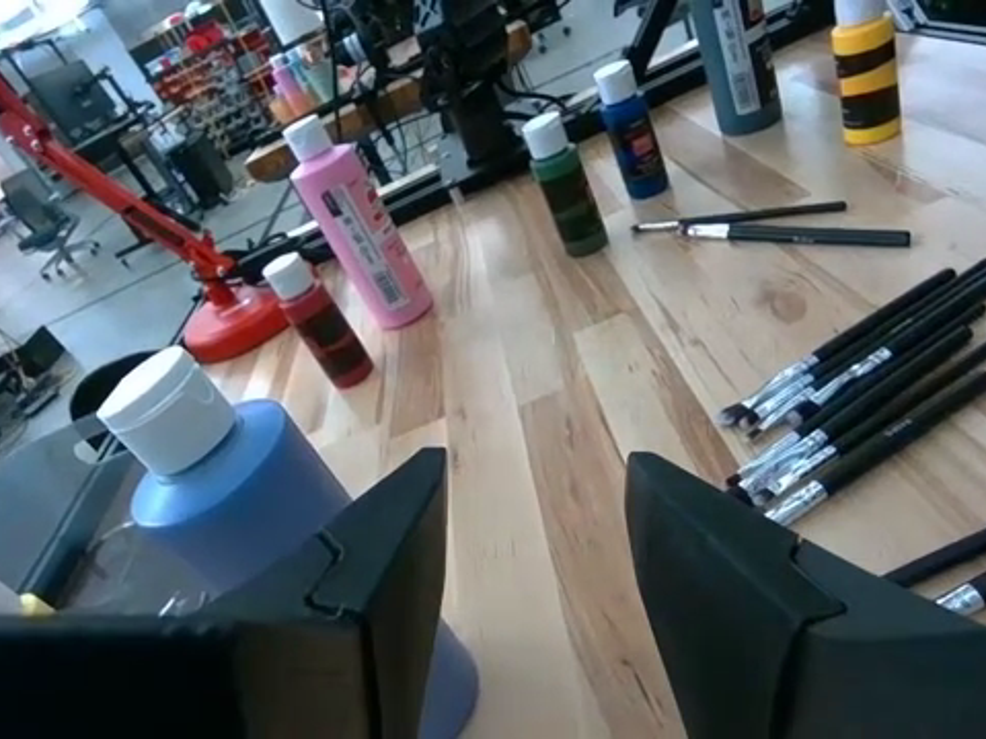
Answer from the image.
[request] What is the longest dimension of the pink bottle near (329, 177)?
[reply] 16.3 cm end to end.
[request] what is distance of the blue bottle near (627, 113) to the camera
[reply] Roughly 48.8 cm.
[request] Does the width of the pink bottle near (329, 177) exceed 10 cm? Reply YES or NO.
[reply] NO.
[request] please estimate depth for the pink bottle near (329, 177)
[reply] The pink bottle near (329, 177) sits about 45.8 cm away.
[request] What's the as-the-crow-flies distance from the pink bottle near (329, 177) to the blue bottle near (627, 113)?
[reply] Best guess: 22.1 cm.
